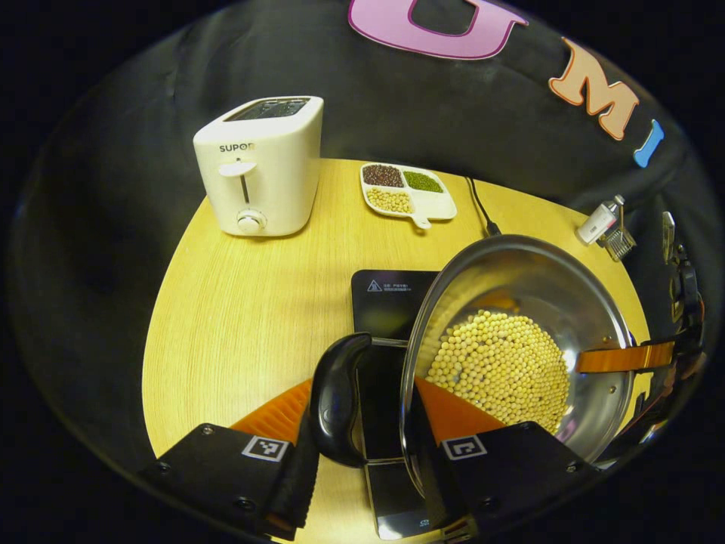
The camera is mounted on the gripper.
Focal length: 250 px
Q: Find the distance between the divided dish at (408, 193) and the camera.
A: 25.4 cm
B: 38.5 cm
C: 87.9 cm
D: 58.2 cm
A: B
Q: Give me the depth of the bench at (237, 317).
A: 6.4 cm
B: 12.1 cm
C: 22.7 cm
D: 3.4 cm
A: C
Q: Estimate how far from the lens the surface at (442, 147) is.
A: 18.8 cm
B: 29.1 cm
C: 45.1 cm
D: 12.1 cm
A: C
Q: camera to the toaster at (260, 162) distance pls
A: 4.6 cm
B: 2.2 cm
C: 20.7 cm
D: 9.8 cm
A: C
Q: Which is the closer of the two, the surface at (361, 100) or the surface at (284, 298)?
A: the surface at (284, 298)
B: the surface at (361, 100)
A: A
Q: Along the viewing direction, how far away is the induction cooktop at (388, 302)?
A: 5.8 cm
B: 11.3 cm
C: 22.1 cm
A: C
